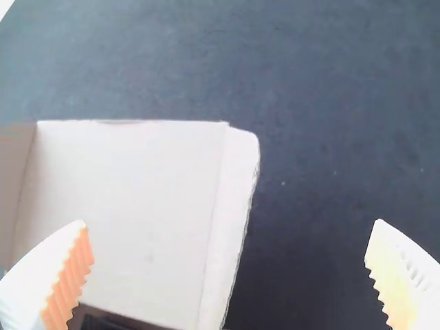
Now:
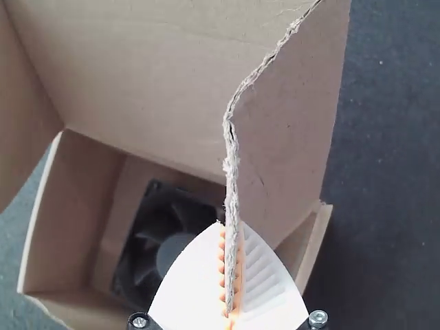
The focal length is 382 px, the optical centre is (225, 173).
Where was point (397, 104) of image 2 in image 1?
[301, 221]
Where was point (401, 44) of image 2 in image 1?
[304, 159]
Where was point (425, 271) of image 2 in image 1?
out of view
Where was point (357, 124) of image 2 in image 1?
[262, 248]
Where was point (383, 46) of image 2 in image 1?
[285, 166]
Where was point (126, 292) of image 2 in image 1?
out of view
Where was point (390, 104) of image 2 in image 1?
[294, 223]
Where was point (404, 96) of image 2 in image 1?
[308, 212]
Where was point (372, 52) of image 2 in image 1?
[274, 175]
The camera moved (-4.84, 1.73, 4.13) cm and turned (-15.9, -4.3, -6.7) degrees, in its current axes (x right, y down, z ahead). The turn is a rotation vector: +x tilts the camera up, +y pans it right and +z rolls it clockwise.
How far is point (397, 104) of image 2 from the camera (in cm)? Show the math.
In image 1: (301, 221)
Lens distortion: too large to triangulate
Depth by eye ≈ 26.3 cm
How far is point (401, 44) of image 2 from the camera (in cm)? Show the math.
In image 1: (304, 159)
Lens distortion: too large to triangulate
Depth by eye ≈ 27.0 cm
